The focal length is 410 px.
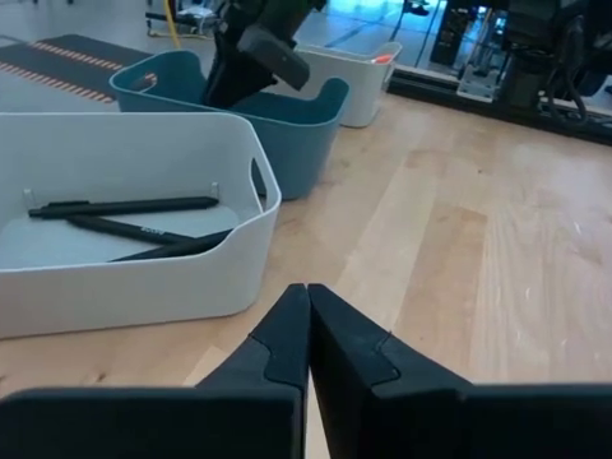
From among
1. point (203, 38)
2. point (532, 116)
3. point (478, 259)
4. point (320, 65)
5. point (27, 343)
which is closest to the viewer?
point (27, 343)

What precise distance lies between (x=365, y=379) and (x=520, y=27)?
0.63 meters

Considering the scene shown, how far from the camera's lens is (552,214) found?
411 millimetres

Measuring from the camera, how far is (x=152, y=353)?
22.5 centimetres

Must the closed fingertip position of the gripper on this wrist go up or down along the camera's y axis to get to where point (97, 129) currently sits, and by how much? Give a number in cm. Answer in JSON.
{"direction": "up", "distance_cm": 9.2}

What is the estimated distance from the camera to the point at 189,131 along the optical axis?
0.997 feet

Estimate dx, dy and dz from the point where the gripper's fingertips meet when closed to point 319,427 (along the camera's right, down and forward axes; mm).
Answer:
(6, 79, 96)

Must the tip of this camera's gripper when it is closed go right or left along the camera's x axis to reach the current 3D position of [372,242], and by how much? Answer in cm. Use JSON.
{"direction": "right", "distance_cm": 5.2}

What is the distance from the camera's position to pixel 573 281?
33.3 cm

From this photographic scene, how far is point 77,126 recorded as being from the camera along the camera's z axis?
279 millimetres

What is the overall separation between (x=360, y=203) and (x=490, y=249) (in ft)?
0.38

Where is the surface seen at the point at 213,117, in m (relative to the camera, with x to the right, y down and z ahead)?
(-0.069, -0.083, 0.302)

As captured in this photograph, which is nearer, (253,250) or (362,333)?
(362,333)

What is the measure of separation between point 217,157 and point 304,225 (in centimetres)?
8.9

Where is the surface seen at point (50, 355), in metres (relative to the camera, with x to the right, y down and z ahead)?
(-0.141, 0.069, 0.214)

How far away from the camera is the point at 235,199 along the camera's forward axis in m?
0.33

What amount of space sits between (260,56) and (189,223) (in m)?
0.14

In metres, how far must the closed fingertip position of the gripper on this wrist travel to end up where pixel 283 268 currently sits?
0.19

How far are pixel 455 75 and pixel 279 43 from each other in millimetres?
480

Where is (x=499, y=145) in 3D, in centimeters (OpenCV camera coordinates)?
(23.7, -10.3, 53.1)

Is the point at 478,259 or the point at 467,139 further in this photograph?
the point at 467,139

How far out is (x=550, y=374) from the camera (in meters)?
0.26

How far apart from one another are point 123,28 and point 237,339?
14.930 feet

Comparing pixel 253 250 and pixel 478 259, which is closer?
pixel 253 250

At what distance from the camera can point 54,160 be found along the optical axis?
0.29 metres

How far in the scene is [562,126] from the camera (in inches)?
22.92

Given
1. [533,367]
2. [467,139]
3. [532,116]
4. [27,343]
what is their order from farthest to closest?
1. [532,116]
2. [467,139]
3. [533,367]
4. [27,343]
